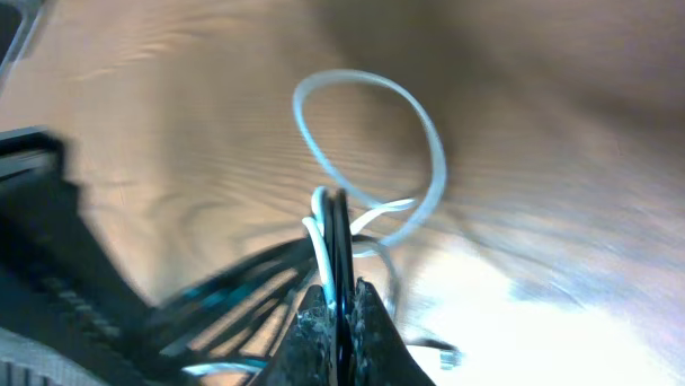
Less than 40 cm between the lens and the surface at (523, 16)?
Yes
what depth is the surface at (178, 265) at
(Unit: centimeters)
About 43 cm.
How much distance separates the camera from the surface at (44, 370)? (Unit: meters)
Maybe 0.08 m.
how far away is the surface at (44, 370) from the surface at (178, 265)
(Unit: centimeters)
The distance is about 37 cm.
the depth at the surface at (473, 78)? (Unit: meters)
The depth is 0.20 m.
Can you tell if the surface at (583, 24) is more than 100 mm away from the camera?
Yes
